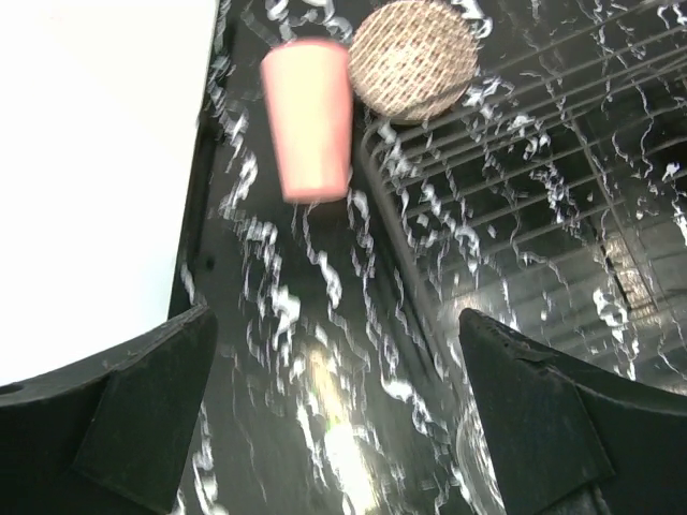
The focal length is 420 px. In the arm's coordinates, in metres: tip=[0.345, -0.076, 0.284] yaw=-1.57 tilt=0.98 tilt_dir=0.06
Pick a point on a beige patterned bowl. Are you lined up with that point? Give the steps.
Beige patterned bowl: at (413, 48)
Spot straight below the gripper: (364, 312)
Offset right in the picture ≈ 0.049 m
Offset up in the picture ≈ 0.264 m
Picture right, in the arm's axes = (cos(yaw), sin(yaw)) = (cos(-1.57), sin(-1.57)) = (0.001, -1.000)
Picture up, in the arm's axes = (-sin(yaw), cos(yaw)) = (1.000, 0.001)
Move = offset right · picture right + offset up · picture up = 0.049 · (0.001, -1.000) + 0.264 · (1.000, 0.001) = (0.264, -0.049) m
New position = tip + move = (0.345, -0.076) + (0.264, -0.049) = (0.609, -0.125) m
Length of the move = √(0.264² + (-0.049)²) = 0.269 m
Lined up (within 0.02 m)? 0.269 ≥ 0.02, so no
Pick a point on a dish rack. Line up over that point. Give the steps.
Dish rack: at (575, 123)
Spot straight below the gripper: (364, 312)
Offset right in the picture ≈ 0.214 m
Offset up in the picture ≈ 0.192 m
Picture right, in the arm's axes = (cos(yaw), sin(yaw)) = (cos(-1.57), sin(-1.57)) = (0.001, -1.000)
Picture up, in the arm's axes = (-sin(yaw), cos(yaw)) = (1.000, 0.001)
Move = offset right · picture right + offset up · picture up = 0.214 · (0.001, -1.000) + 0.192 · (1.000, 0.001) = (0.192, -0.214) m
New position = tip + move = (0.345, -0.076) + (0.192, -0.214) = (0.537, -0.290) m
Length of the move = √(0.192² + (-0.214)²) = 0.288 m
Lined up before moving (within 0.02 m)? 0.288 ≥ 0.02, so no
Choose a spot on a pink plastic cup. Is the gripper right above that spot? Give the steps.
Pink plastic cup: at (308, 96)
Spot straight below the gripper: (364, 312)
Offset right in the picture ≈ -0.047 m
Offset up in the picture ≈ 0.189 m
Picture right, in the arm's axes = (cos(yaw), sin(yaw)) = (cos(-1.57), sin(-1.57)) = (0.001, -1.000)
Picture up, in the arm's axes = (-sin(yaw), cos(yaw)) = (1.000, 0.001)
Move = offset right · picture right + offset up · picture up = -0.047 · (0.001, -1.000) + 0.189 · (1.000, 0.001) = (0.189, 0.047) m
New position = tip + move = (0.345, -0.076) + (0.189, 0.047) = (0.534, -0.029) m
Length of the move = √(0.189² + 0.047²) = 0.195 m
Lined up (within 0.02 m)? 0.195 ≥ 0.02, so no
